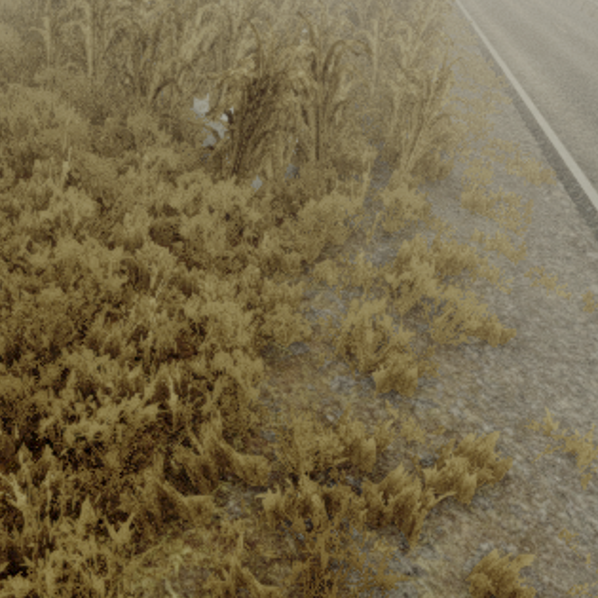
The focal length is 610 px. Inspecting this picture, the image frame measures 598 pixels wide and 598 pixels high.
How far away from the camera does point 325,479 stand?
152 inches

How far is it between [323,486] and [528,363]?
2621mm

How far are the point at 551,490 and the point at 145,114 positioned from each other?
549cm

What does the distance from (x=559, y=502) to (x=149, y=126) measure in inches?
211

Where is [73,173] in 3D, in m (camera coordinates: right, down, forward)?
(-2.25, -1.25, 5.75)

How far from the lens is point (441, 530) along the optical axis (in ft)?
12.4

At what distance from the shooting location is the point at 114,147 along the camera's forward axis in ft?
21.7

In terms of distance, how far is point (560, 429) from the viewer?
4.80m

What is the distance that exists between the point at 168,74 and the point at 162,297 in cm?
353

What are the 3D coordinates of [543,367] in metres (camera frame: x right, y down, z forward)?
(2.03, 0.55, 5.39)

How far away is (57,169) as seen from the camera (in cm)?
605

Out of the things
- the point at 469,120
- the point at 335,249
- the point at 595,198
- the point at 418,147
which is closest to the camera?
the point at 335,249

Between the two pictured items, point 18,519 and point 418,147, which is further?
point 418,147

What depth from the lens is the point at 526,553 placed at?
12.5 feet

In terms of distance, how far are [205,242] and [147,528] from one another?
2688 millimetres

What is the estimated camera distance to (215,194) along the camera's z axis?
5594 mm

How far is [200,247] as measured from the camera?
17.6 ft

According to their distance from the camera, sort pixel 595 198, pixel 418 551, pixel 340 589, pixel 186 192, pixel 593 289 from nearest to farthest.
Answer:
pixel 340 589
pixel 418 551
pixel 186 192
pixel 593 289
pixel 595 198

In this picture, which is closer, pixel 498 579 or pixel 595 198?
pixel 498 579

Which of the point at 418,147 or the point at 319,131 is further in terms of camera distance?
the point at 418,147

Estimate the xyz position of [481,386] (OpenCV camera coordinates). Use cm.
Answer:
(139, 66, 496)

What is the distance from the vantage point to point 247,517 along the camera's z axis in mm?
3553

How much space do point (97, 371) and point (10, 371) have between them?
58 cm
